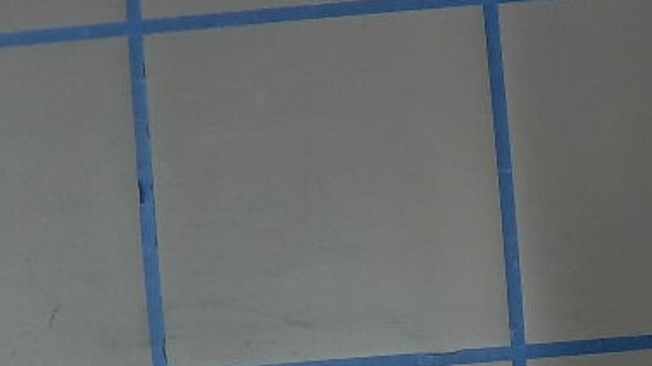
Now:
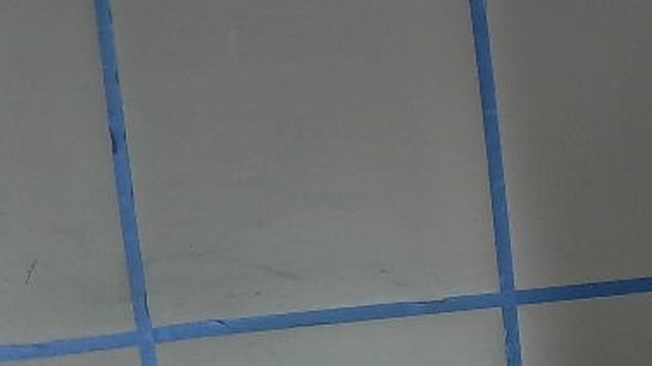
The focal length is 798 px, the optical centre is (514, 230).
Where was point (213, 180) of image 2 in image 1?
[235, 231]
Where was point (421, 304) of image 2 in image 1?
[433, 357]
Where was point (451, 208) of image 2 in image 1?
[464, 263]
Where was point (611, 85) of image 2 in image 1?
[622, 148]
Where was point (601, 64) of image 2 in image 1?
[613, 128]
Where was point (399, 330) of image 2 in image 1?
out of view
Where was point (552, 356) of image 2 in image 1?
out of view
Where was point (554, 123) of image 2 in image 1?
[567, 183]
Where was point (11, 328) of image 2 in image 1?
out of view
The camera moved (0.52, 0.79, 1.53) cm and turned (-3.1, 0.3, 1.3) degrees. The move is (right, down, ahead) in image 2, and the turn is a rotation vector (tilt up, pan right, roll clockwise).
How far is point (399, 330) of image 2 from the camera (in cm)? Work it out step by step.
Same point in image 1: out of view, so can't triangulate
Depth ~ 52.0 cm
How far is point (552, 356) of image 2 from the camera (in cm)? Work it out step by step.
Same point in image 1: out of view, so can't triangulate
Depth ~ 52.0 cm
